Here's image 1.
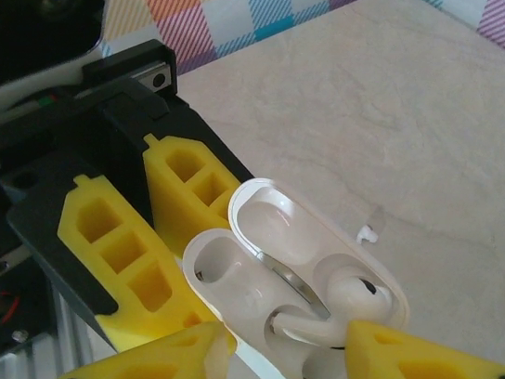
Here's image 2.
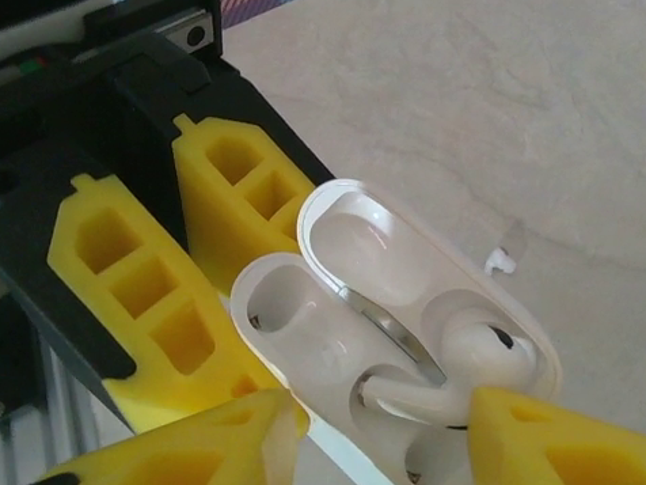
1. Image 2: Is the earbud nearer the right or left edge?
right
